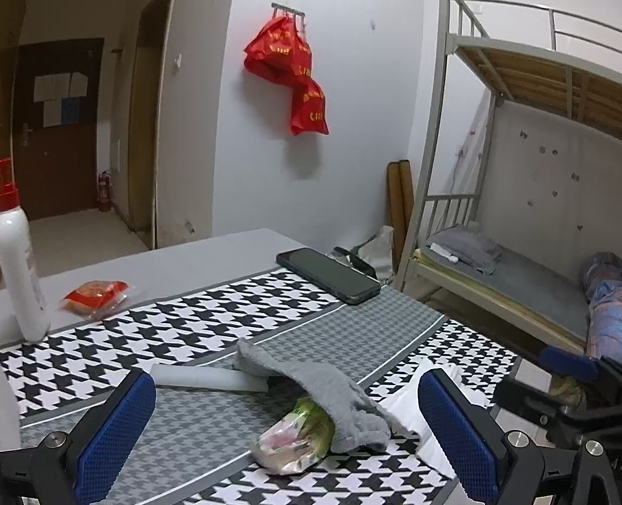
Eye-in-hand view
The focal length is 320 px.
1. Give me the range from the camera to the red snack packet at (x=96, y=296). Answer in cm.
Approximately 30.8 cm.
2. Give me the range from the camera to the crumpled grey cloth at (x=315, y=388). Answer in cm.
Approximately 20.5 cm.
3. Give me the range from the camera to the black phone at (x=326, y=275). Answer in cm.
Approximately 46.9 cm.
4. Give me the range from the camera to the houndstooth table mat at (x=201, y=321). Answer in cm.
Approximately 34.1 cm.
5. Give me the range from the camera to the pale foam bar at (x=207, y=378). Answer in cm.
Approximately 24.9 cm.
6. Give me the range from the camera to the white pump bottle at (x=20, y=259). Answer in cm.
Approximately 21.4 cm.
